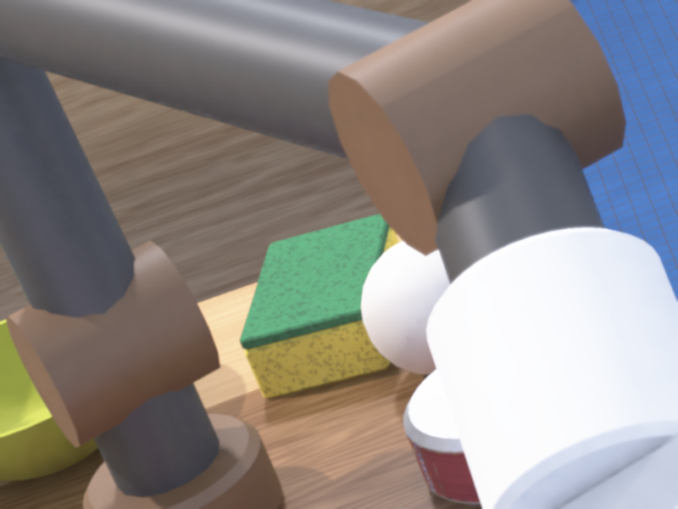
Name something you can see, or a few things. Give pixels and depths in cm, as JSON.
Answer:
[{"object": "sponge", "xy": [314, 308], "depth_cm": 118.6}]

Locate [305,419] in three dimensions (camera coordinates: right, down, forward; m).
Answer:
(-0.016, 0.078, 1.168)

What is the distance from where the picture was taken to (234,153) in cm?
147.4

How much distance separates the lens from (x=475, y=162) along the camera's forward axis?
29.27 inches

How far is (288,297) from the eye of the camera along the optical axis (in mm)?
1207

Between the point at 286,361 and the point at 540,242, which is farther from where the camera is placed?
the point at 286,361

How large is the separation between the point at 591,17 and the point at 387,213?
2.73 m

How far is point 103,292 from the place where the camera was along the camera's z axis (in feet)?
3.43

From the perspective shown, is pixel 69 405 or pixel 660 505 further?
pixel 69 405

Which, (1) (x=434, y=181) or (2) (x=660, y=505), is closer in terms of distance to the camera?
(2) (x=660, y=505)

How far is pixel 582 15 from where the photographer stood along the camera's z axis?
349.6cm

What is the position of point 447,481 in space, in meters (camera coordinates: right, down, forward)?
(0.045, 0.095, 1.045)

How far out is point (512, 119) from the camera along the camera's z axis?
2.462ft

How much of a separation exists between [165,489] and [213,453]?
0.03 metres

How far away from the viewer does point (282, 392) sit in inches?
47.02

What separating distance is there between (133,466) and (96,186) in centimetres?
12.4

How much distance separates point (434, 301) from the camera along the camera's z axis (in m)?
1.12

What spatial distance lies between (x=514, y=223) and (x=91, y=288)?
35.0 centimetres
